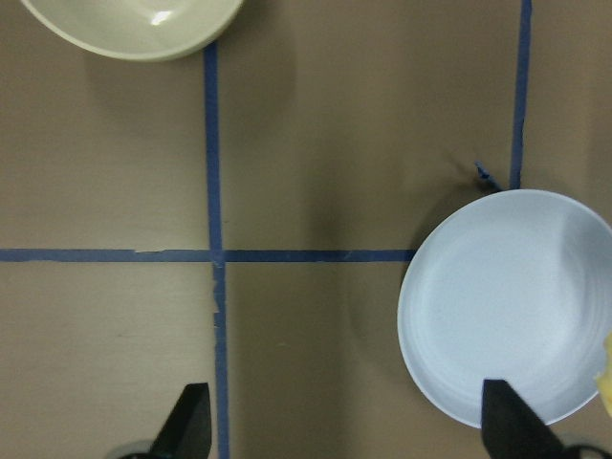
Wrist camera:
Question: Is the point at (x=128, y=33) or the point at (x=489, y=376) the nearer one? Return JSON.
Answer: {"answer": "point at (x=128, y=33)"}

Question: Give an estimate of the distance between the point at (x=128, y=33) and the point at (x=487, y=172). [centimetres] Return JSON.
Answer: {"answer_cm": 28.6}

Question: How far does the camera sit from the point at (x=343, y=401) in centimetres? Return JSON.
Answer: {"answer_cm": 38.0}

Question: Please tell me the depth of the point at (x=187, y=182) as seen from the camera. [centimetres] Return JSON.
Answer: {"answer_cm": 34.4}

